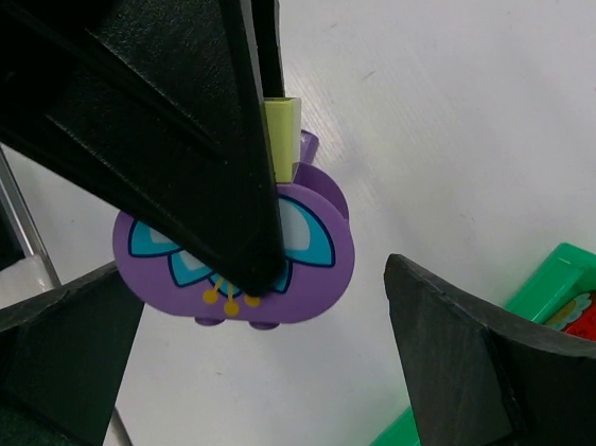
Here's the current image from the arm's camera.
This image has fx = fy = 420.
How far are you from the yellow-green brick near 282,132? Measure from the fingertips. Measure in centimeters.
6.3 cm.

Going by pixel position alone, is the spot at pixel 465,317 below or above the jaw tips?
Below.

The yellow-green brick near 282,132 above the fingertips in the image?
Yes.

